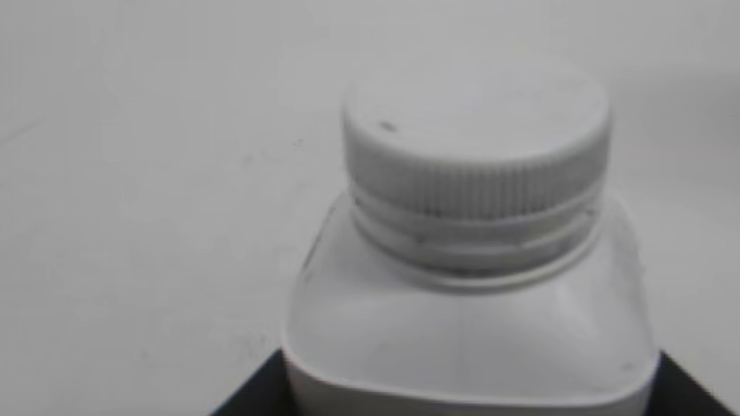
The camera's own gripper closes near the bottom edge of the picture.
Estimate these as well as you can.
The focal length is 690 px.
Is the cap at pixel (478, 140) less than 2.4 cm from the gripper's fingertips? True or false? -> false
